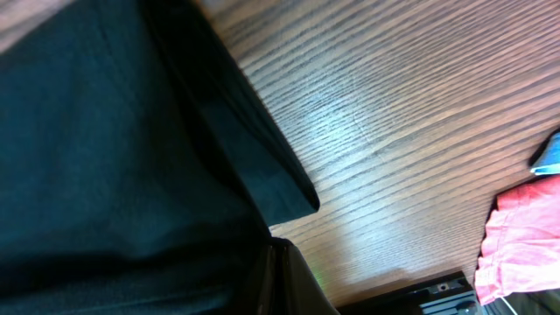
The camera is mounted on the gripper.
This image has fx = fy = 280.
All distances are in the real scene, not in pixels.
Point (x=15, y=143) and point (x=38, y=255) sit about 93 millimeters from each other.
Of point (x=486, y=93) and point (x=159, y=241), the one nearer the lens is point (x=486, y=93).
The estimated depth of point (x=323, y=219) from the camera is 209 millimeters.
